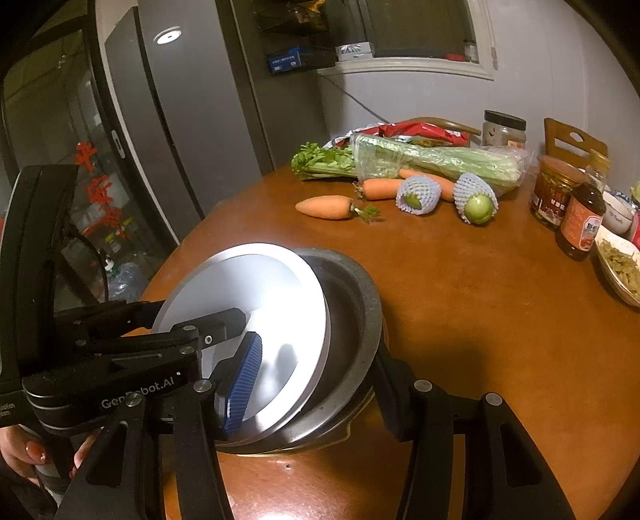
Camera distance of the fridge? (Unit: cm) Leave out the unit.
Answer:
85.3
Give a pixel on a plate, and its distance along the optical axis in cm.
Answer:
x=248, y=296, 16.0cm
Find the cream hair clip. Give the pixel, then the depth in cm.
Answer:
not in this picture
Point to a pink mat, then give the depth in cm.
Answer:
no pink mat visible
